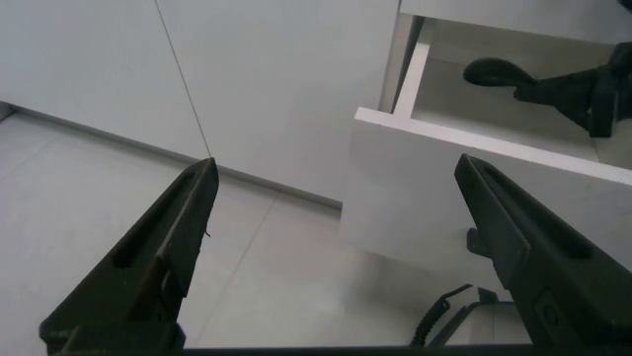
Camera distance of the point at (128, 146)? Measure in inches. Approximately 36.6 inches.
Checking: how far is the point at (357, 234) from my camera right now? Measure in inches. Somewhere near 15.8 inches.
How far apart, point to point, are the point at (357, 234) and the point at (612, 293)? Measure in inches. That's roughly 13.2 inches.
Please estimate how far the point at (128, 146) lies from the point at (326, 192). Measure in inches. Just about 24.5 inches.
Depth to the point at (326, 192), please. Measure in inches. Roughly 27.0 inches from the viewpoint.
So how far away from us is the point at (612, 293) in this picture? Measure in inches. The depth is 2.7 inches.
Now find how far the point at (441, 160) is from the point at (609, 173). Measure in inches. About 4.6 inches apart.
